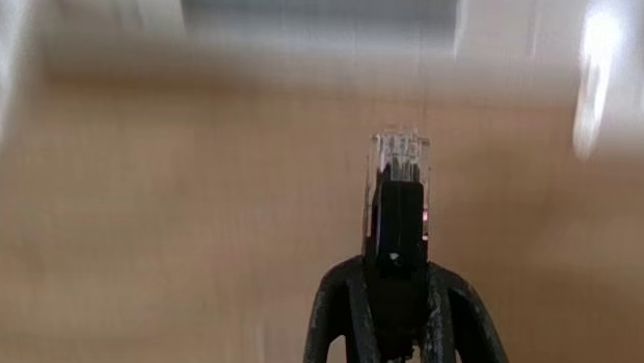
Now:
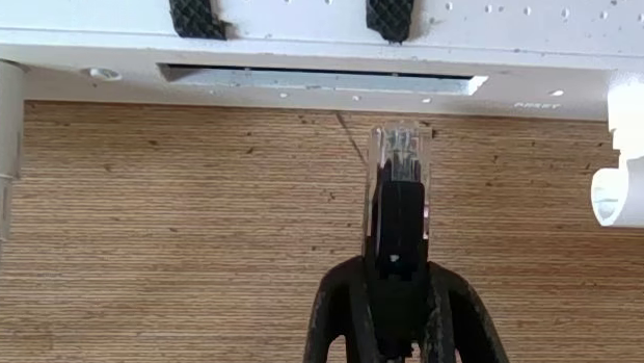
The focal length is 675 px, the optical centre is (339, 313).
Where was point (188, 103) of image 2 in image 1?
[200, 68]
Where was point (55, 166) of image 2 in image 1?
[71, 117]
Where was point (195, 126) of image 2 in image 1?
[205, 89]
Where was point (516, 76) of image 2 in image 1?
out of view
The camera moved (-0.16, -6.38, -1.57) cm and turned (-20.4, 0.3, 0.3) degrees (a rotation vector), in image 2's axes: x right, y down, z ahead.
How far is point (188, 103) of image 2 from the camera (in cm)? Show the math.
In image 1: (200, 68)
Lens distortion: small
Corrected for the turn = (200, 68) rotated by (20.4, -0.3, -0.3) degrees = (161, -260)
Disparity in y = -260 - 103 = -363 px
Pixels from centre = -260 - 313 = -573 px
Depth = (focal length × move down - pixels from centre × move ahead) / disparity = (675 × (-6.38) - (-573) × (-1.57)) / (-363) = (-4306.5 - 899.61) / (-363) = -5206.11 / (-363) = 14.3 cm
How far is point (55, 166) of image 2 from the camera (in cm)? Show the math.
In image 1: (71, 117)
Lens distortion: small
Corrected for the turn = (71, 117) rotated by (20.4, -0.3, -0.3) degrees = (12, -187)
Disparity in y = -187 - 166 = -353 px
Pixels from centre = -187 - 313 = -500 px
Depth = (focal length × move down - pixels from centre × move ahead) / disparity = (675 × (-6.38) - (-500) × (-1.57)) / (-353) = (-4306.5 - 785) / (-353) = -5091.5 / (-353) = 14.4 cm
